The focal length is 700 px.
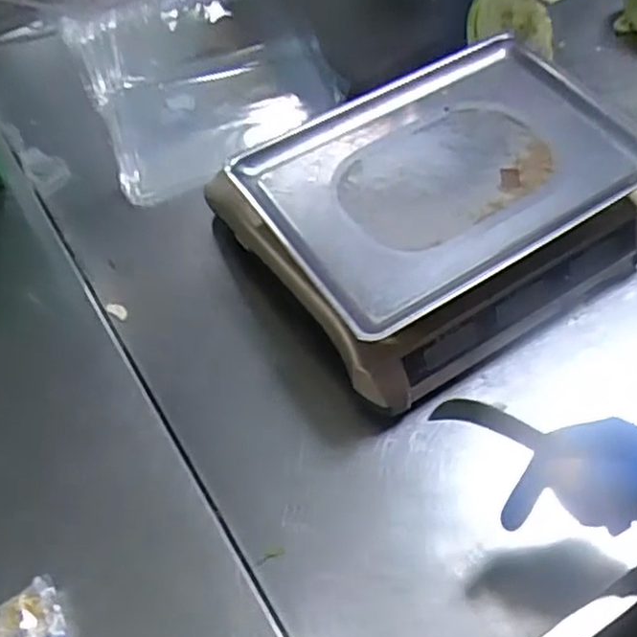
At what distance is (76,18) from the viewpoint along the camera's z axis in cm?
100.3

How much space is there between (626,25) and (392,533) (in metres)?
0.665

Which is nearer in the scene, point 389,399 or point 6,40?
point 389,399

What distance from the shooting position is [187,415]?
65.9 centimetres

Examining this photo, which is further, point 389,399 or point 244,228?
point 244,228

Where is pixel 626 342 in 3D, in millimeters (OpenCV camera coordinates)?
(297, 23, 640)

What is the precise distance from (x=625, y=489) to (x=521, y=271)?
21.2 cm

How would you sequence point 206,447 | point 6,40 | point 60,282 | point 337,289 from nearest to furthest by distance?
point 337,289, point 206,447, point 60,282, point 6,40

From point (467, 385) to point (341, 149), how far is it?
0.244 m

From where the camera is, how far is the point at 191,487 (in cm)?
61.2

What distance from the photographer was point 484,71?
0.685 m

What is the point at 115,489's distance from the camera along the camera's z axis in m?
0.645

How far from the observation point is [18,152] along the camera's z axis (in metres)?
0.882

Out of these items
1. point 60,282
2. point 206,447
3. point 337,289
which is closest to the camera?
point 337,289

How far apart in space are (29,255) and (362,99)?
0.439 meters

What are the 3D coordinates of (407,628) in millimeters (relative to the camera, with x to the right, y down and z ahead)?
(72, 251, 533)

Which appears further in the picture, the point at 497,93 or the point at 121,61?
the point at 121,61

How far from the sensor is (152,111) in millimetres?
877

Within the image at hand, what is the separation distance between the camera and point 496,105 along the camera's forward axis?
0.658m

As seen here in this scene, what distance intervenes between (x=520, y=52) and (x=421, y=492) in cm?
44.2

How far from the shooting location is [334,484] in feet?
1.997

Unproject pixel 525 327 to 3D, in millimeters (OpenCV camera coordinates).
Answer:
(193, 9, 630)
